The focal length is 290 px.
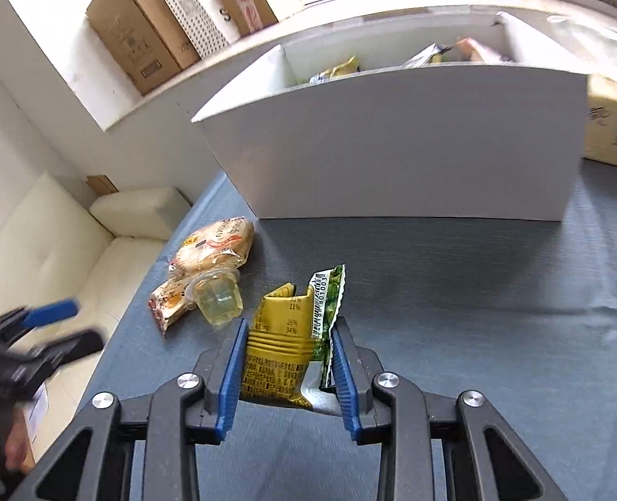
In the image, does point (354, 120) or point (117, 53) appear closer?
point (354, 120)

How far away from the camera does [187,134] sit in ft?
1.822

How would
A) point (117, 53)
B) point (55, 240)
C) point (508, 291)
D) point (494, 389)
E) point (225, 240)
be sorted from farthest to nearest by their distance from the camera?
1. point (55, 240)
2. point (117, 53)
3. point (225, 240)
4. point (508, 291)
5. point (494, 389)

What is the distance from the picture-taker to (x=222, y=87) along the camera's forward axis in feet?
1.404

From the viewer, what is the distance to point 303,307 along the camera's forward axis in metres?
0.105

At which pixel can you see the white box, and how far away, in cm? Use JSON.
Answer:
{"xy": [408, 148], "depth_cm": 16.9}

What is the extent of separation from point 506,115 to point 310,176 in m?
0.149

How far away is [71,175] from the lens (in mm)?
924

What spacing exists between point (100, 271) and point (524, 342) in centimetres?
120.6

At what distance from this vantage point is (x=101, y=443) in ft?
0.140

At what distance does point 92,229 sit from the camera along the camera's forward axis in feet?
3.199

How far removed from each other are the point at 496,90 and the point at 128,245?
1.126m

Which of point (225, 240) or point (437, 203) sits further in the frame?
point (225, 240)

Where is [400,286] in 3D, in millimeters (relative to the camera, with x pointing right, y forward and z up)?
(62, 188, -24)

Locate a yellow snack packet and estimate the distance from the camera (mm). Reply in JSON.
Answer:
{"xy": [279, 350], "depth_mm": 99}

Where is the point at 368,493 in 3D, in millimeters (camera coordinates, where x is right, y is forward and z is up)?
(36, 112, -131)

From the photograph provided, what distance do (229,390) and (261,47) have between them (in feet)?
1.443

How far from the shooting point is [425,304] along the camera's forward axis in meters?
0.172

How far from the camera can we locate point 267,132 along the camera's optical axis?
191mm
